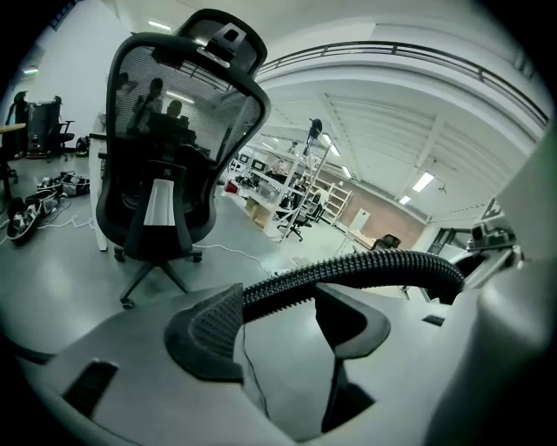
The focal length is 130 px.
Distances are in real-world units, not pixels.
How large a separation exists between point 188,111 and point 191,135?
77mm

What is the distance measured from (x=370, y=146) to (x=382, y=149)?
345 mm

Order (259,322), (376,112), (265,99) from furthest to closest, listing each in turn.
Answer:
(376,112), (259,322), (265,99)

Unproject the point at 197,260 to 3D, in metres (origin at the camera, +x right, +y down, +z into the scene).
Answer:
(-0.673, 0.342, 0.985)

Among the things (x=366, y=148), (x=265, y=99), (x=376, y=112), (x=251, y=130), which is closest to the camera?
(x=265, y=99)

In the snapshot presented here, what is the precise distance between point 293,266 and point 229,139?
1440 millimetres

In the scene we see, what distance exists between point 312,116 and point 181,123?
3.700 meters

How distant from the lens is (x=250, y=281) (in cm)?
106.5

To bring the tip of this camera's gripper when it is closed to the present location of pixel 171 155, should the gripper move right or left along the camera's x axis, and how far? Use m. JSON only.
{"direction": "left", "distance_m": 0.349}

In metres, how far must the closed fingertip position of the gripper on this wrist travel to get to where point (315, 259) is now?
2.681

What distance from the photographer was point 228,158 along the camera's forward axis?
1.569ft

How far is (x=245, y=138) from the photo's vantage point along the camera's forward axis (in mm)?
451

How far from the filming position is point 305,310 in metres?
1.009

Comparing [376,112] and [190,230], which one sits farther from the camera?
[376,112]

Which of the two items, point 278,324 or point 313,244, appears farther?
point 313,244

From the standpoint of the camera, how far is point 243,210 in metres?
2.604

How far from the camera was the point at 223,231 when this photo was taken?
1556 millimetres

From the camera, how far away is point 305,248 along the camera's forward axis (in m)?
2.810

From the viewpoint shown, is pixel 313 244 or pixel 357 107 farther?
pixel 313 244

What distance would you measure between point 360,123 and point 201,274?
361.8cm

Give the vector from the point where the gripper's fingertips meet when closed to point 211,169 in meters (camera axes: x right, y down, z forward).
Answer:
(-0.269, -0.254, 0.359)

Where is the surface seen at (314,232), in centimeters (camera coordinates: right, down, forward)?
(117.5, 38.3, 416.3)

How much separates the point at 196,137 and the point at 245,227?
1603mm

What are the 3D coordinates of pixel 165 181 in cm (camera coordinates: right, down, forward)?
(-36.3, -12.5, 34.2)

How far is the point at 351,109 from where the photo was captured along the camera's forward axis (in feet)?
6.225

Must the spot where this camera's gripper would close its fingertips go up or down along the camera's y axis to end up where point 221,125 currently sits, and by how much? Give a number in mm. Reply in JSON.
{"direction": "up", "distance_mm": 367}

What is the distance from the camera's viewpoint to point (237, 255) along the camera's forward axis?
4.237 feet
